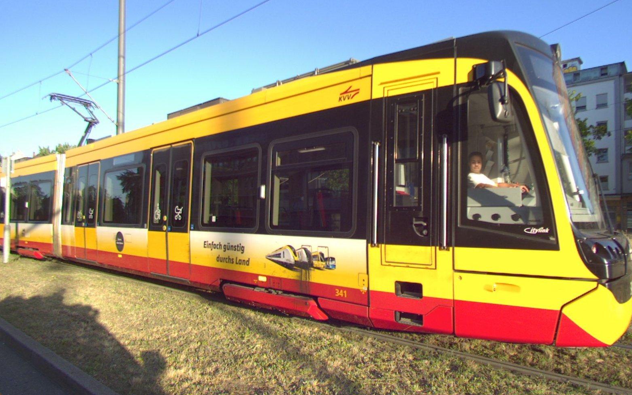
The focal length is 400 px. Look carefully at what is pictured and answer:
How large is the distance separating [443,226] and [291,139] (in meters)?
2.38

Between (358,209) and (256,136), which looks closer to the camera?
(358,209)

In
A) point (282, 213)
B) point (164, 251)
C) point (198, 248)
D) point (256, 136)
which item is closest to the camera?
point (256, 136)

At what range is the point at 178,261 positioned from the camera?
23.3 ft

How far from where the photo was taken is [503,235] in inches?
148

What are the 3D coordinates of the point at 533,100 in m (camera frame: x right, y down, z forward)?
(2.45, -1.06, 4.56)

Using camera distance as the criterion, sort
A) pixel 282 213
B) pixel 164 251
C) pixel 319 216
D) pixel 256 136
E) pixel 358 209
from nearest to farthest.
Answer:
pixel 358 209, pixel 319 216, pixel 256 136, pixel 164 251, pixel 282 213

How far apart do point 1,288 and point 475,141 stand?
8.90 metres

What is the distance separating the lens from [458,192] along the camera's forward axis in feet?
14.2

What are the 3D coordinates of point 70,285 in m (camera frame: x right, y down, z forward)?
(-4.91, 1.72, 8.10)

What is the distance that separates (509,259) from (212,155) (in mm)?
4682

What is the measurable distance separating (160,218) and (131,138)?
205cm

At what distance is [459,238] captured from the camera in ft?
12.9

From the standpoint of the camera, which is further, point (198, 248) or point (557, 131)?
point (198, 248)

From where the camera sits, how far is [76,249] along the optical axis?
1047cm

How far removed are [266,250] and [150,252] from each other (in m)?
3.43

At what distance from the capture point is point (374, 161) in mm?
4480

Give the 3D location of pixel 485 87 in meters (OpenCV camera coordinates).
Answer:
(1.65, -1.04, 3.92)

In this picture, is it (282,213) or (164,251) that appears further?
(282,213)

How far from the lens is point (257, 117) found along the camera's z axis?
5.84 metres

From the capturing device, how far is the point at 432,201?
4021 mm

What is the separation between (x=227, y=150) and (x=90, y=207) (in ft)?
18.3

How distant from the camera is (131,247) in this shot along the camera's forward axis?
8334 mm
